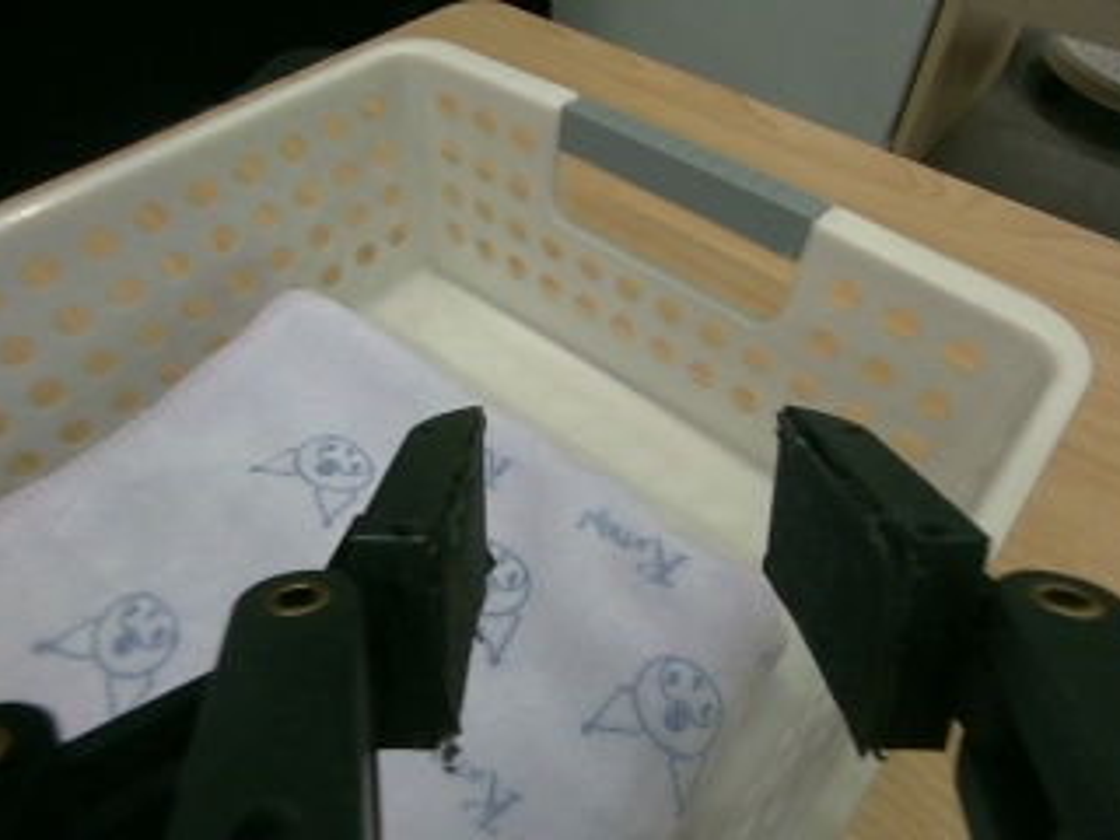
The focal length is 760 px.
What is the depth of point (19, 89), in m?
0.830
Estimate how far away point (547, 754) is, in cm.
14.9
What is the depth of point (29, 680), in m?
0.158
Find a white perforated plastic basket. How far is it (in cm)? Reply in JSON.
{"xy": [946, 330], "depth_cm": 16.9}
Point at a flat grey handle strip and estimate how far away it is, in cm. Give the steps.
Location: (694, 173)
Opposite edges: (676, 202), (702, 148)
Size in the image = √((702 − 676)² + (202 − 148)²) = 60 px
True size ≈ 1.5 cm
Distance = focal length × true size ÷ size in the image = 760 × 1.5 ÷ 60 = 19.0 cm
